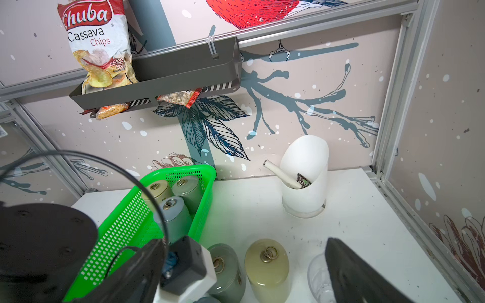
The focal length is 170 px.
If the screen darkens row by row starting at the top, which of the grey canister at pixel (186, 188) or the olive canister at pixel (266, 262) goes dark first?

the grey canister

Suppose a tracker confused the two and placed the olive canister at pixel (266, 262) at the grey canister at pixel (186, 188)'s location. In the image, is its error toward the right or left?

left

If only the grey canister at pixel (186, 188) can be moved, which way, right or left, should it go in the camera image to line up with the gripper?

right

If objects in the photo were listed from top to bottom, which of the olive canister at pixel (266, 262) or the grey canister at pixel (186, 188) would come earlier?

the grey canister

